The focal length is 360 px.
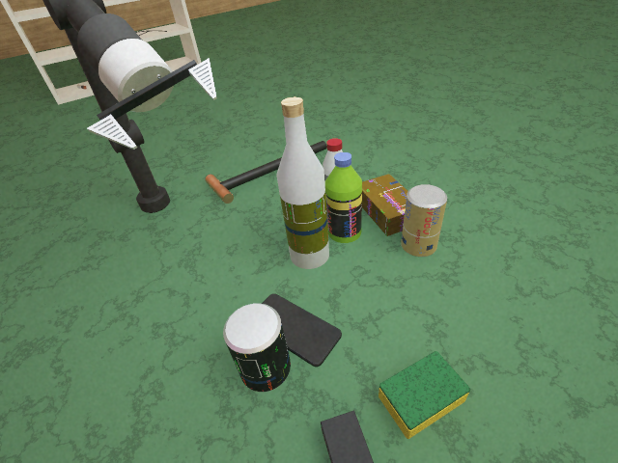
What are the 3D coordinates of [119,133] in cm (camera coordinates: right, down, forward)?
(-21.4, -11.1, 40.3)

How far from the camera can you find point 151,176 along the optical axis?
805 millimetres

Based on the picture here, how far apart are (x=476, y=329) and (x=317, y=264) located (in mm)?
281

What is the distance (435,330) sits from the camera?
546mm

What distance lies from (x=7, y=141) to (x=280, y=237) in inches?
44.91

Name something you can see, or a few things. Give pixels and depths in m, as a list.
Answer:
- can [258, 346]: 0.427 m
- bottle [302, 192]: 0.549 m
- box [384, 203]: 0.719 m

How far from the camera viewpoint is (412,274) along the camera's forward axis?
2.076 feet

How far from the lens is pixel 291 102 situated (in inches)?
19.28

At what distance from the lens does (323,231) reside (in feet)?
2.036

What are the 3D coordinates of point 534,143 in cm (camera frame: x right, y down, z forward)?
(58.7, -23.0, 92.9)

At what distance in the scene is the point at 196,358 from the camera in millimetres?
545

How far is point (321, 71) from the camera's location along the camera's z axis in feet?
4.910

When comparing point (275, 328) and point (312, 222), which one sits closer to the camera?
point (275, 328)

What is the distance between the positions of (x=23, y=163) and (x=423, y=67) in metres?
1.449

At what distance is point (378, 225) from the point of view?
0.735 meters

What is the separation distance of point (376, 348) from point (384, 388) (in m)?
0.084

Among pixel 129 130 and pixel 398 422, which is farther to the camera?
pixel 129 130

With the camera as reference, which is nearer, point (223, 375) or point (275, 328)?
point (275, 328)
